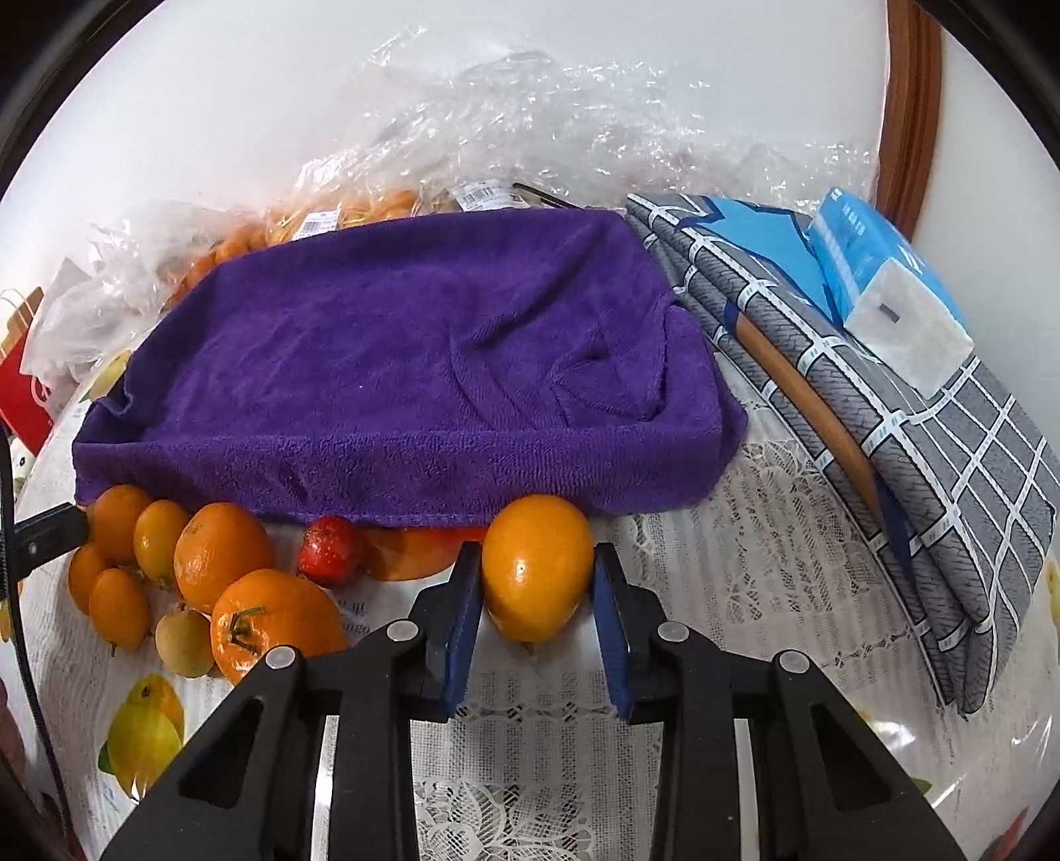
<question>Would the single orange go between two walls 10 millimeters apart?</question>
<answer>no</answer>
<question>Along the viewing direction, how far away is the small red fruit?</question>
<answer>It's about 111 millimeters away.</answer>
